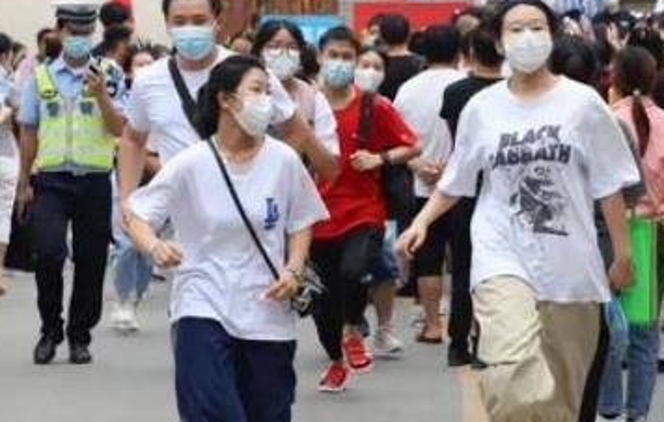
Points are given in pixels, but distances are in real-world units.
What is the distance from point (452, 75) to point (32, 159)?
8.35ft

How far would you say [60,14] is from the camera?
14.8 metres

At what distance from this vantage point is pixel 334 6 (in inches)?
1250

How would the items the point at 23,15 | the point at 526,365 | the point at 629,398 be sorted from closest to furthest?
the point at 526,365, the point at 629,398, the point at 23,15

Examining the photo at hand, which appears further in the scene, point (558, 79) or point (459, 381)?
point (459, 381)

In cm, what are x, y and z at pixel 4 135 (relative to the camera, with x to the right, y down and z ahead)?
(-232, -54, 1828)

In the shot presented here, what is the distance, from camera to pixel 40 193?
14232 millimetres

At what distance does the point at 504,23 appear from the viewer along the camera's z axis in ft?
30.1

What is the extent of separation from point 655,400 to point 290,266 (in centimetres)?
426

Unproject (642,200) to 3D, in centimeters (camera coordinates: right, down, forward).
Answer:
(130, -4, 1068)

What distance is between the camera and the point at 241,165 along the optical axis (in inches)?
358

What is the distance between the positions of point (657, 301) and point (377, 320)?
4013mm

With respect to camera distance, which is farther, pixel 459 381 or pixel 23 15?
pixel 23 15

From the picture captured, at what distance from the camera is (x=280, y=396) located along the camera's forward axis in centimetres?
901

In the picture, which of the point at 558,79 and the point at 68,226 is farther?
the point at 68,226

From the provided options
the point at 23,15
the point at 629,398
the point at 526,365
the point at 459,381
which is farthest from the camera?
the point at 23,15

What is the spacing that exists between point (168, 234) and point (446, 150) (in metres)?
2.66

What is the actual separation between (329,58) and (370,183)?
72 centimetres

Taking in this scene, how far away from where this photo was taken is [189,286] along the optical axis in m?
8.96

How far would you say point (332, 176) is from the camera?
10762 mm

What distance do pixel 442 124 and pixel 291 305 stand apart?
5278 millimetres

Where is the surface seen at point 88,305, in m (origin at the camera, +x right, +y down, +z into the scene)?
(-1.34, 0.52, 14.12)

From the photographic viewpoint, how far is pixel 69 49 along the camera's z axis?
1459 centimetres
